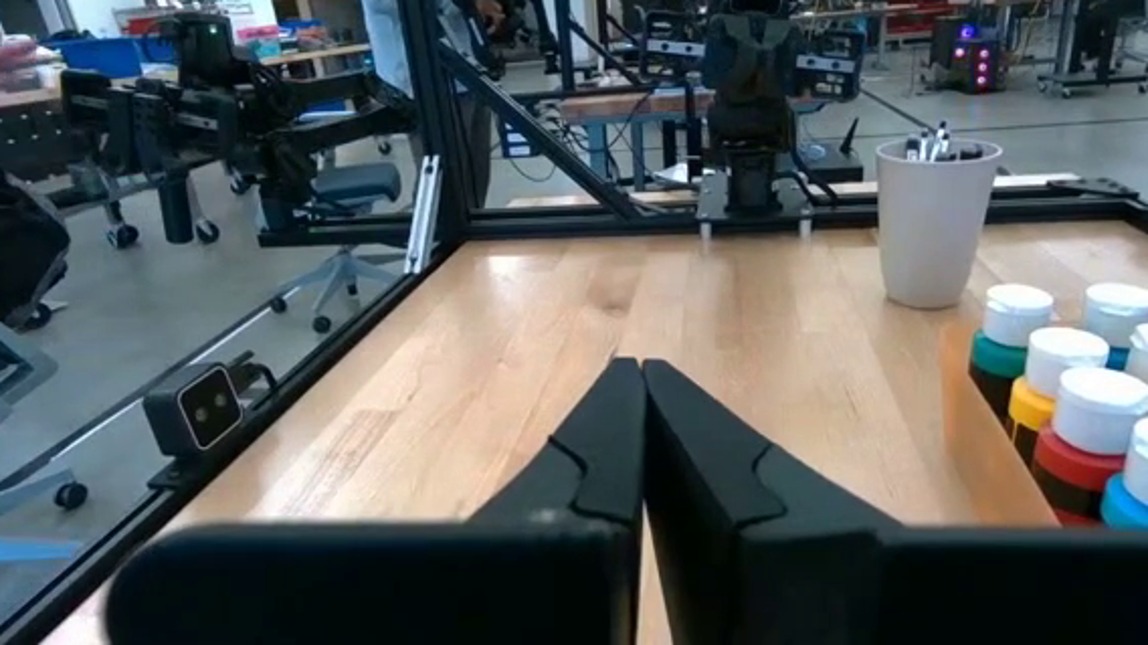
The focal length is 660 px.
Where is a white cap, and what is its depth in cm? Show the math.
Position in the image: (1019, 304)
Edge pixels: (1013, 347), (1021, 286)
Apparent size = √((1021 - 1013)² + (347 - 286)²) = 62 px
Physical size ≈ 2.9 cm
Depth = focal length × physical size / apparent size = 660 × 2.9 / 62 = 30.9 cm
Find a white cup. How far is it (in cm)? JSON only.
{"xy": [934, 193], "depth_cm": 47.9}
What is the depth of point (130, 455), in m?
1.924
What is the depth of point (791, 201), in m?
0.739
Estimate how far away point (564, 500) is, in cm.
6.2
